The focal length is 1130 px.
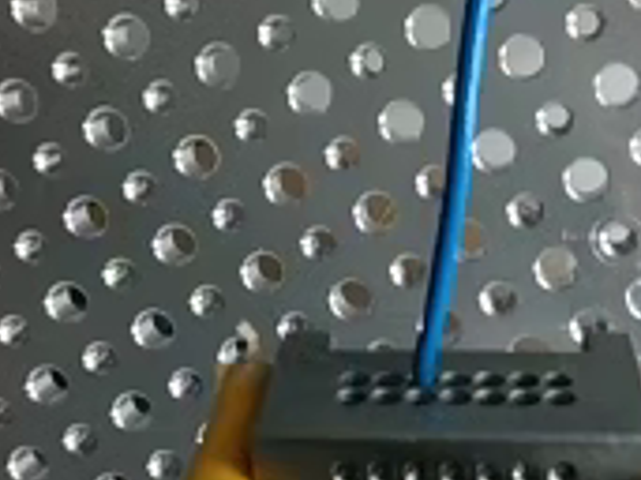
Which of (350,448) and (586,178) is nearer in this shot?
(350,448)

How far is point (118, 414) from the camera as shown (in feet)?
0.854

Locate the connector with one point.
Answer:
(459, 425)

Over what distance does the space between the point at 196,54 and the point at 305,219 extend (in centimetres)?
4.1

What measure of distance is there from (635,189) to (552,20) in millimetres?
38

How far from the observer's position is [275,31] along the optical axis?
0.237m

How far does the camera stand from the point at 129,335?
25.5 centimetres

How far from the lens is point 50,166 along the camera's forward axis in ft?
0.822

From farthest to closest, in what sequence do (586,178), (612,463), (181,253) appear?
1. (181,253)
2. (586,178)
3. (612,463)

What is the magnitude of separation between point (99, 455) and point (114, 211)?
0.057 m

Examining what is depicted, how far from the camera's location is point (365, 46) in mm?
232

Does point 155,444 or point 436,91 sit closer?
point 436,91

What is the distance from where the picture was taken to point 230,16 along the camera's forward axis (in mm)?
236

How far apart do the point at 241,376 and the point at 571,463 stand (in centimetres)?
4.1

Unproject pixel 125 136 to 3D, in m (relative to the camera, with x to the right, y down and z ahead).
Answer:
(-0.041, -0.022, 0.246)

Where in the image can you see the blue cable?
[466, 103]

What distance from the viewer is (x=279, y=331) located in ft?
0.814

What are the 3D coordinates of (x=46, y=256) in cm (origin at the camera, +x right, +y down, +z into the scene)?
(-5.9, 0.4, 25.5)

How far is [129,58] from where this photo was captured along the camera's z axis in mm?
242
